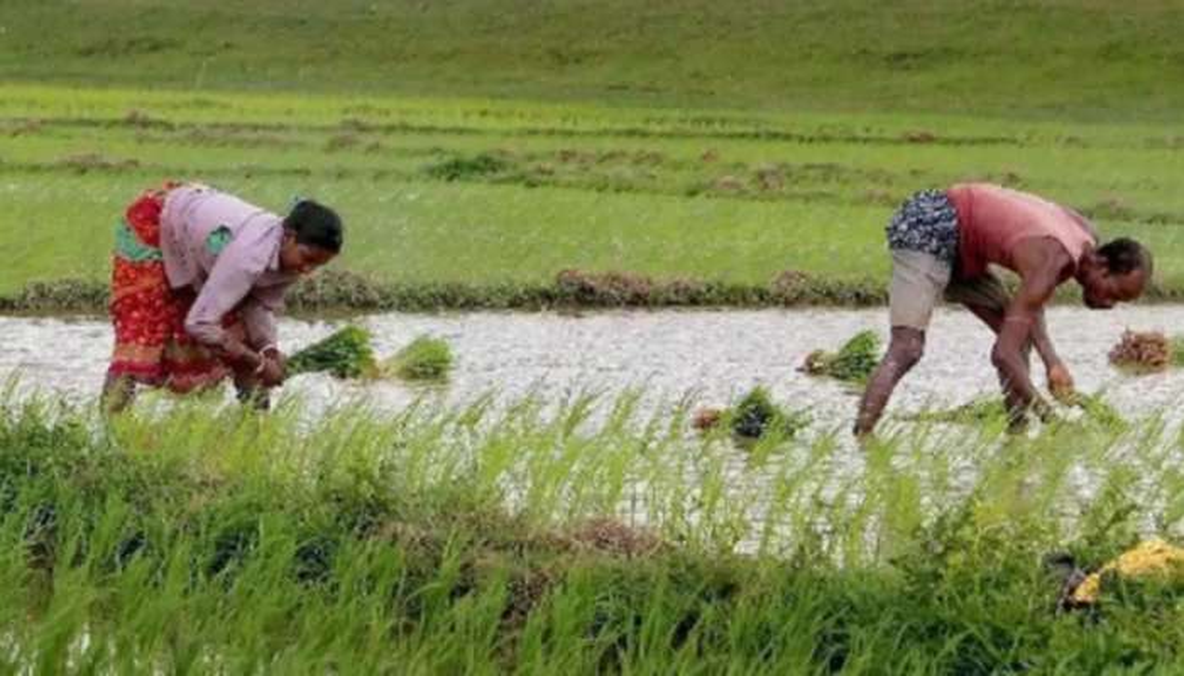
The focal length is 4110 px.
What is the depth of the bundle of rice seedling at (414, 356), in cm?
1810.9
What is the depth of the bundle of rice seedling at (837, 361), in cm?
1883.8
